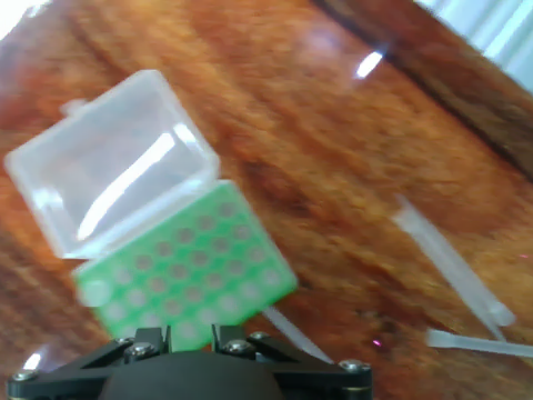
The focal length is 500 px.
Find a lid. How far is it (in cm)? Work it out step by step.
Pixel: (120, 165)
Endpoints: (34, 215), (188, 116)
Size in the image = √((188 − 34)² + (215 − 116)²) = 183 px
Real size ≈ 16.9 cm
Distance from the camera = focal length × real size ÷ size in the image = 500 × 16.9 ÷ 183 = 46.2 cm
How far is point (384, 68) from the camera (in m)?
0.463
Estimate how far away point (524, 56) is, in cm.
46.4
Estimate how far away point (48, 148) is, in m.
0.464
